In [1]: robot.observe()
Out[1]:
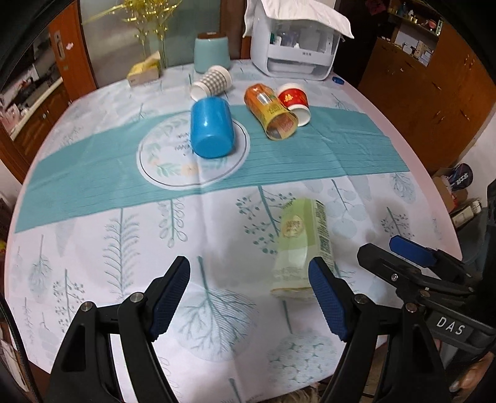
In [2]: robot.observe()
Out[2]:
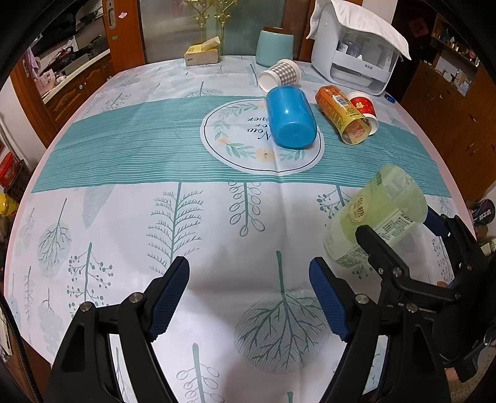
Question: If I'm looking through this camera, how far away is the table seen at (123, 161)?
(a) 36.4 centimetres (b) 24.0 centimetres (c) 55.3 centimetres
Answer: b

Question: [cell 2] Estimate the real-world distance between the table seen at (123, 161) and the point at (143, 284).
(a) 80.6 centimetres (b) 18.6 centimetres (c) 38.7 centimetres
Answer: b

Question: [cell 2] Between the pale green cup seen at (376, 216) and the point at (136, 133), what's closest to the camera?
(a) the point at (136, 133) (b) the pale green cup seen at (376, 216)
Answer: b

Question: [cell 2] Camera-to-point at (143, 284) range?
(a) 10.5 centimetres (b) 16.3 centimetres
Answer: b

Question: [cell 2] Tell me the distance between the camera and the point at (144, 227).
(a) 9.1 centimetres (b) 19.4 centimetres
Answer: b

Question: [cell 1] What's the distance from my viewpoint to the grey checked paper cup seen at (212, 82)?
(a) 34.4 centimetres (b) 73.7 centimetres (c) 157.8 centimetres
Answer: a

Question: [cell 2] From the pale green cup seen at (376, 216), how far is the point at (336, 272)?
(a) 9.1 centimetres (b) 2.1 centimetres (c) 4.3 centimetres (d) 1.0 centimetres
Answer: a

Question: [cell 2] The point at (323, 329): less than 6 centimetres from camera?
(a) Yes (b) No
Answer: b

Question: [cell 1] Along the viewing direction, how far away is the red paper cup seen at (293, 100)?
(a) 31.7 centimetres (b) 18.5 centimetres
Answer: a

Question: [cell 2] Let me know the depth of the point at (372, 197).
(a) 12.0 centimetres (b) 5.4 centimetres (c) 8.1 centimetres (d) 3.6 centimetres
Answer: a

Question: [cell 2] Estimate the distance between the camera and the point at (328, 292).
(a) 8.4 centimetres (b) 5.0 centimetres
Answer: a

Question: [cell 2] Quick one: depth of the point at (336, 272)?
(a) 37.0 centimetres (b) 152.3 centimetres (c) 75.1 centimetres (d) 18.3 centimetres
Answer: d

